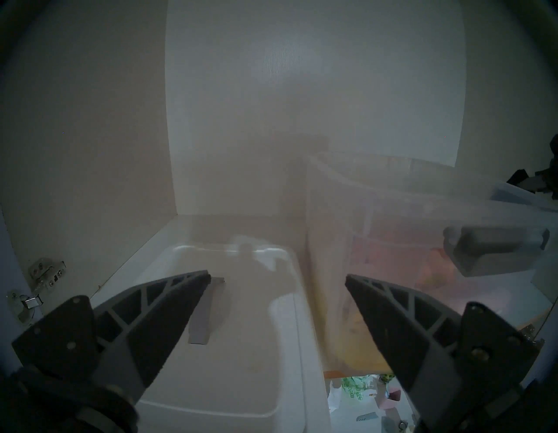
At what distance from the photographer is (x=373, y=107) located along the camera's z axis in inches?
23.59

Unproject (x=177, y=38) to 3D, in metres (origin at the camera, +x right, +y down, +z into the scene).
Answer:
(-0.279, -0.494, 0.502)

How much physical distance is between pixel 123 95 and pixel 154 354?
1.665ft

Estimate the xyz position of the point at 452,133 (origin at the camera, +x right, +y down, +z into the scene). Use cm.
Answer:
(59.9, -28.1, 63.0)

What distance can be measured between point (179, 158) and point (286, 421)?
0.664 m

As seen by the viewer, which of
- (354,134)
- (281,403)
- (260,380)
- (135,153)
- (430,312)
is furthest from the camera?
(354,134)

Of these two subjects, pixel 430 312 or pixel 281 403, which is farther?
pixel 281 403

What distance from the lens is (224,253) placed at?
1.508 ft

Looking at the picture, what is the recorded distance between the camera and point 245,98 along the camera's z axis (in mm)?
576

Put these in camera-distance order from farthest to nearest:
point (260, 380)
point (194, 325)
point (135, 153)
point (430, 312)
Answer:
point (135, 153)
point (194, 325)
point (260, 380)
point (430, 312)

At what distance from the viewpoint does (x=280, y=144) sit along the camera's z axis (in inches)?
24.66

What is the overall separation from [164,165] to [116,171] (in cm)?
21.1

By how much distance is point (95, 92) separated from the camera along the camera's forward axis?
0.970ft

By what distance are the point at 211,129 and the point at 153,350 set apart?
631mm

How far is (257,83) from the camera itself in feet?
1.849

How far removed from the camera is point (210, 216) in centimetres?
68.1

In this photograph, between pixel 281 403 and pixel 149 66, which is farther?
pixel 149 66

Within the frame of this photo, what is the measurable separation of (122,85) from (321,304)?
0.551 metres

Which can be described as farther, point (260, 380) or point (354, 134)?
point (354, 134)

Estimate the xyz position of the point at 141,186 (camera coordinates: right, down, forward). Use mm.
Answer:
(-325, -70, 479)

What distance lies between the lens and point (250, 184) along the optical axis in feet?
2.182

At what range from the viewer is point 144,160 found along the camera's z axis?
487 millimetres

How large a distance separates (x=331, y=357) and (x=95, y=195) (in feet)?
1.468
